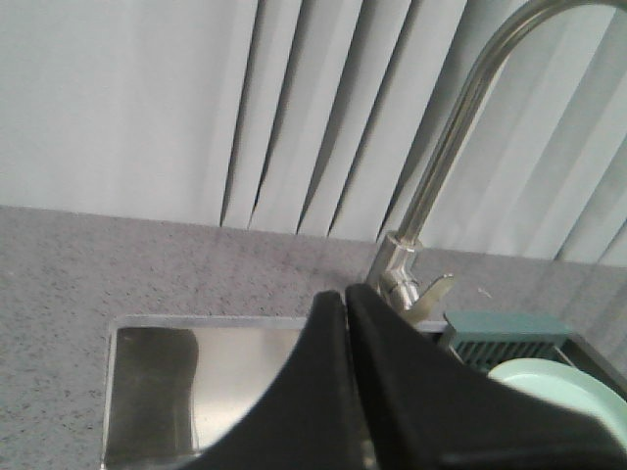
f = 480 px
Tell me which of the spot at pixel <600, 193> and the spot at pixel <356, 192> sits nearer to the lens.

spot at pixel <356, 192>

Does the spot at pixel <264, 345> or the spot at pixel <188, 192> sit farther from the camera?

spot at pixel <188, 192>

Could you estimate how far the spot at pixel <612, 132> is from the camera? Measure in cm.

70.3

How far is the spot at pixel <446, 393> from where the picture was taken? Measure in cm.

6.4

